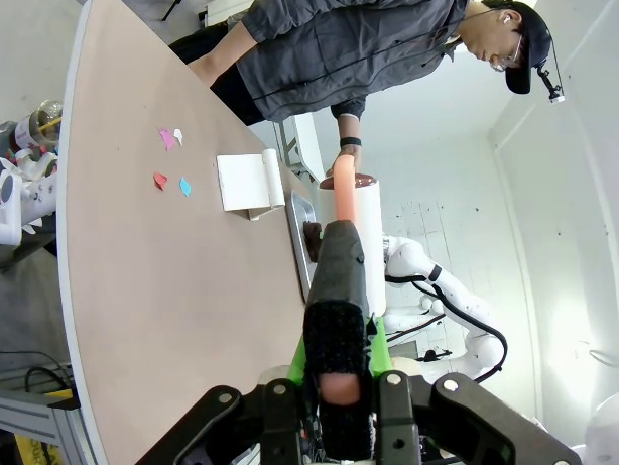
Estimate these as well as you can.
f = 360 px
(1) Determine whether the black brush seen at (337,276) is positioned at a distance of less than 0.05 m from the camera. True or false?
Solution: False.
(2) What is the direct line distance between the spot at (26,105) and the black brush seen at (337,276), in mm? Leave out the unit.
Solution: 1353
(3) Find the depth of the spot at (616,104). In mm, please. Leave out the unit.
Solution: 1531
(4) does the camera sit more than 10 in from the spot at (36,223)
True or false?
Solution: True.
